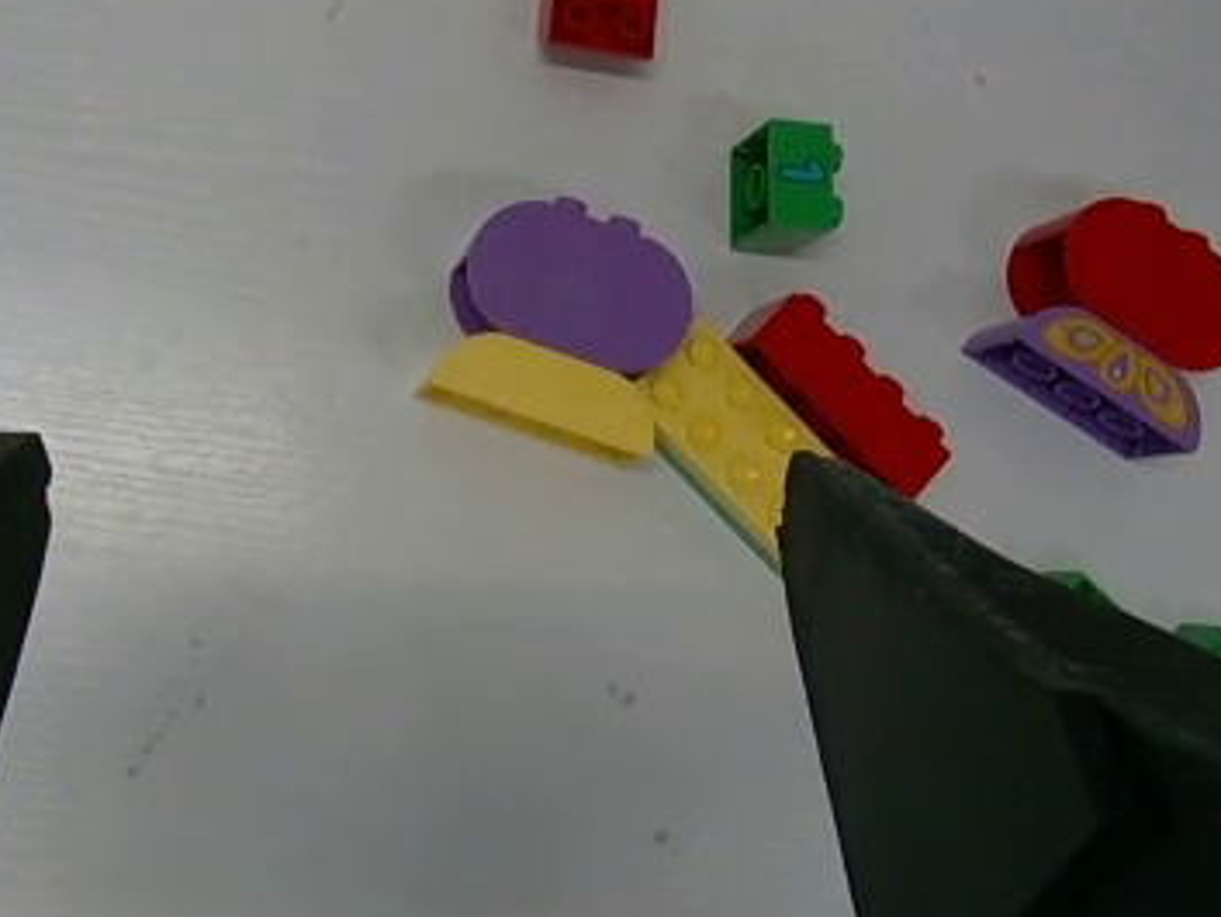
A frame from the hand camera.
Estimate the true distance between the purple round lego at 565,278 and the yellow lego at 731,434. Report lengths in centimetres. No need to be exact.
6
I'd like the distance from the camera to the yellow lego at 731,434. Report lengths in centimetres. No need to be exact.
38
Hey, how wide's the purple round lego at 565,278? Report lengths in centimetres. No need to be exact.
4
What's the depth to the purple round lego at 565,278? Report lengths in centimetres. No need to be exact.
36
How long is the purple round lego at 565,278? Report lengths in centimetres. No need to be exact.
6
